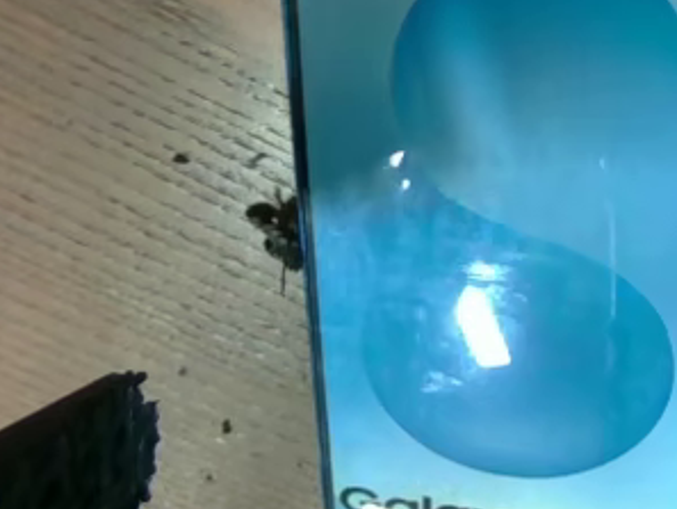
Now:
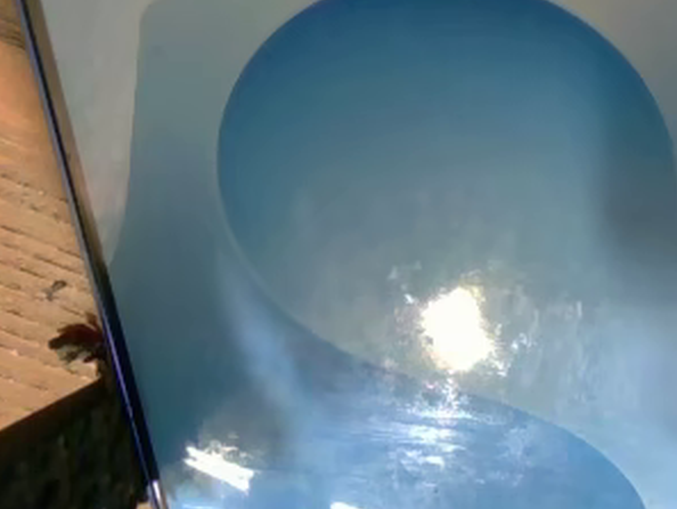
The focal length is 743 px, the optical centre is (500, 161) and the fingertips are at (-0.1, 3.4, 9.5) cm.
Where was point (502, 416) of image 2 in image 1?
[566, 260]
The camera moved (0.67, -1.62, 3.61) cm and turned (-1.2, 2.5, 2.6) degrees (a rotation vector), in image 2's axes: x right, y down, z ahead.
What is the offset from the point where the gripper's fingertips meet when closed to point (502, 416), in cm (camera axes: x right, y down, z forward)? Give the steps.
Match in image 1: (566, 260)
Lens distortion: small
With the camera's turn undone = (566, 260) rotated by (1.2, -2.5, -2.6) degrees = (537, 242)
Parallax in y = 242 - 416 = -174 px
Pixels from centre = 242 - 161 = 81 px
Depth = (focal length * move down - pixels from centre * move ahead) / parallax = (743 * (-1.62) - 81 * 3.61) / (-174) = (-1203.66 - 292.41) / (-174) = -1496.07 / (-174) = 8.6 cm
Right of the camera = (x - centre x) * depth / focal length = (502 - 500) * 8.6 / 743 = 0.0 cm
Down from the camera = (y - centre y) * depth / focal length = (416 - 161) * 8.6 / 743 = 3.0 cm
From the fingertips = (right, down, depth) - fingertips = (0.0, 3.0, 8.6) - (-0.1, 3.4, 9.5) = (0.1, -0.4, -0.9) cm
Between the fingers? yes
